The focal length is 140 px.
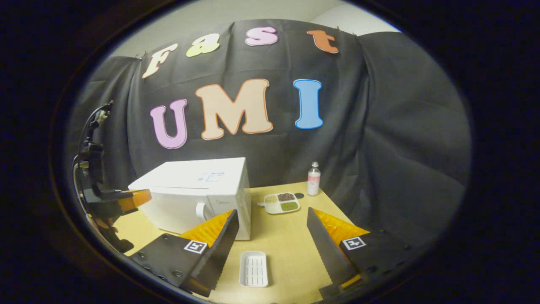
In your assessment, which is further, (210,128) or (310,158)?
(310,158)

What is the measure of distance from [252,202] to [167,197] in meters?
0.403

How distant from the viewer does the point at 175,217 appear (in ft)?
1.004

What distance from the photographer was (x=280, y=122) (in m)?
0.631

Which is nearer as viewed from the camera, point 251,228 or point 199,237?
point 199,237

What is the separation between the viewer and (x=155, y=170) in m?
0.423

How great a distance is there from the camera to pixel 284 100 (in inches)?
23.31

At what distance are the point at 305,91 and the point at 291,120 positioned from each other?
0.183 meters

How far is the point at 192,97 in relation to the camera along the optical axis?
1.769 ft

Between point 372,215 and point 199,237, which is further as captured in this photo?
point 372,215

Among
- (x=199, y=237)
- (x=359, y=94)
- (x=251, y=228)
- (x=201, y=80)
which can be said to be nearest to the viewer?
(x=199, y=237)

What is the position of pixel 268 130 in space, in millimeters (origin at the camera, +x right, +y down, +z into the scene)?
(-4, -139, 639)

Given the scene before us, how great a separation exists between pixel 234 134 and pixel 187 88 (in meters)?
0.397

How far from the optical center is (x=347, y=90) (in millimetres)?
580

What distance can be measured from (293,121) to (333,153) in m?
0.316

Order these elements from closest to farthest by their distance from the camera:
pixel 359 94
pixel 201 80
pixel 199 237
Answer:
pixel 199 237
pixel 201 80
pixel 359 94

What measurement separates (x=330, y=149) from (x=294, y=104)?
0.339 m

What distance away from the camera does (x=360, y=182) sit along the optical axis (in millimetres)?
750

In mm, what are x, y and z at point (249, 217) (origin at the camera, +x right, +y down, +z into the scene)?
(-74, 255, 447)

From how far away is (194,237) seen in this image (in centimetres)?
7.4

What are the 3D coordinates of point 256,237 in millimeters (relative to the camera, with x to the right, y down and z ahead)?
(-47, 321, 393)

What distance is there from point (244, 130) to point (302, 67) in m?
0.479

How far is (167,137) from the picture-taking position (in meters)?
0.595
